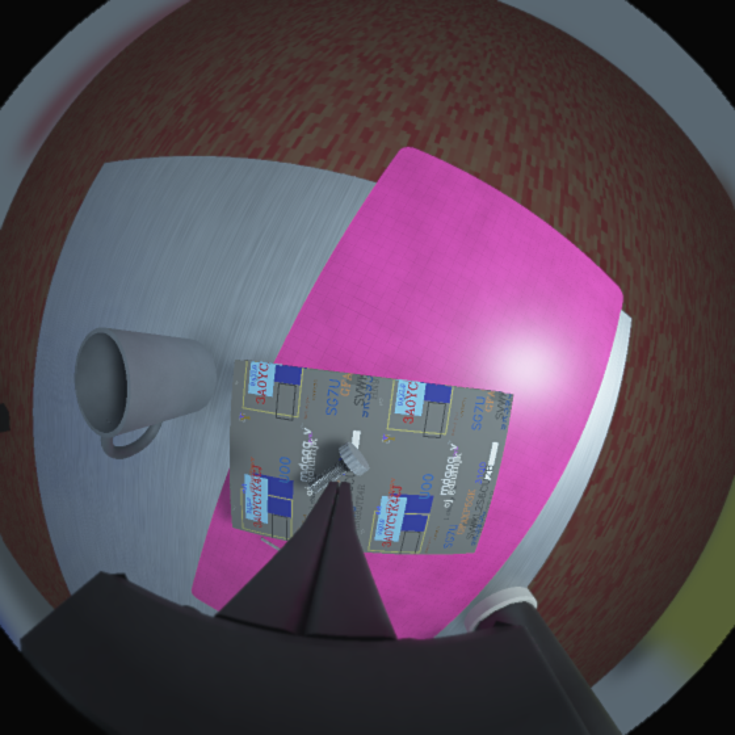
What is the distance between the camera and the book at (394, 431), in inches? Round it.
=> 8in
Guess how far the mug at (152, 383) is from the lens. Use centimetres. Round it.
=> 13cm
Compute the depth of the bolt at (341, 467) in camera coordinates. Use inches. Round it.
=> 7in
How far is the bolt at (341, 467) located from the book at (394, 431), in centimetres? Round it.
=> 5cm
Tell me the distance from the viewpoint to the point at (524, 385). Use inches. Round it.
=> 8in
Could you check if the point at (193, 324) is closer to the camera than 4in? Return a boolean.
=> false
